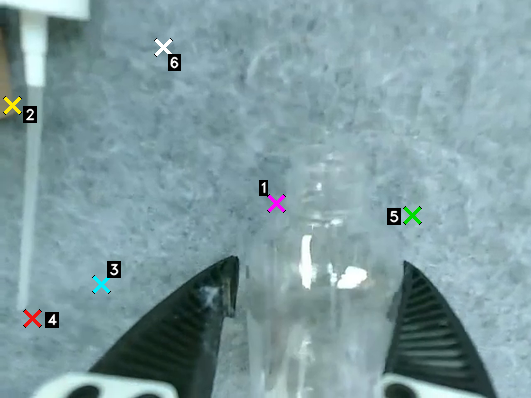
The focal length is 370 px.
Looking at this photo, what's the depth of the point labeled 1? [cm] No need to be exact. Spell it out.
Twelve centimetres
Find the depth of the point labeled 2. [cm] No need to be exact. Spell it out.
Eleven centimetres
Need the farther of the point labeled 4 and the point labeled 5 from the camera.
The point labeled 4
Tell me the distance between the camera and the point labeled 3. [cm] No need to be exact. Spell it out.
Thirteen centimetres
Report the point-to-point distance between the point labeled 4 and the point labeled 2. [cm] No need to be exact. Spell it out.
Eight centimetres
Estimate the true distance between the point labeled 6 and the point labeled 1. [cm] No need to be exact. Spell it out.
Five centimetres
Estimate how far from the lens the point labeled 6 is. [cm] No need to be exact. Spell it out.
Ten centimetres
